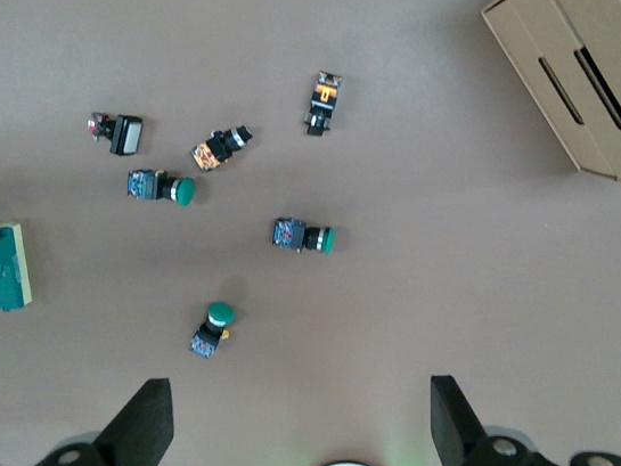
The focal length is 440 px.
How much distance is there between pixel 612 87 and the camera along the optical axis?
1.191ft

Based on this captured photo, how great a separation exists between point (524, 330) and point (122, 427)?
2.062 ft

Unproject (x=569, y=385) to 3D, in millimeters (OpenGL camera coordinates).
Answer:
(390, -230, -646)

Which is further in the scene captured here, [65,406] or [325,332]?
[65,406]

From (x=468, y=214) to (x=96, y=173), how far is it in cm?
50.8

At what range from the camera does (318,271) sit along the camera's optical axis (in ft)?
2.051

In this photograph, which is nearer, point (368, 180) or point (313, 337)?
point (368, 180)

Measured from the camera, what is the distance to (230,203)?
23.88 inches

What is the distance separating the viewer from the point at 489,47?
0.523 metres

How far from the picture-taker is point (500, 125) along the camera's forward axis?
54.9cm

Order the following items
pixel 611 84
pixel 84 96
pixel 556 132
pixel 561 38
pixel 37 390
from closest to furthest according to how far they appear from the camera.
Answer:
pixel 611 84 < pixel 561 38 < pixel 556 132 < pixel 84 96 < pixel 37 390

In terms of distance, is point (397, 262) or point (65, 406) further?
point (65, 406)

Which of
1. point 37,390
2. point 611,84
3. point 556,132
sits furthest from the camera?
point 37,390

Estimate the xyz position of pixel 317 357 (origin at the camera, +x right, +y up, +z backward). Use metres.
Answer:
(0.011, -0.186, -0.664)

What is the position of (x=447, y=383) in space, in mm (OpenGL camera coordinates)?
(44, -48, -139)

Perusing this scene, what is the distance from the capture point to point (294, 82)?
0.555 meters

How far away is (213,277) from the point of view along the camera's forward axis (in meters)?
0.640

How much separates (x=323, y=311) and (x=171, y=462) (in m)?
0.374

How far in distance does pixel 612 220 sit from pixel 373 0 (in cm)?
42.6

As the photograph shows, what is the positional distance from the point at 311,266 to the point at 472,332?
0.254 meters

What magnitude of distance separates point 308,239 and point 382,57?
0.250m

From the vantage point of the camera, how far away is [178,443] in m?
0.729

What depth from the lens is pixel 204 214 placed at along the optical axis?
0.614 m
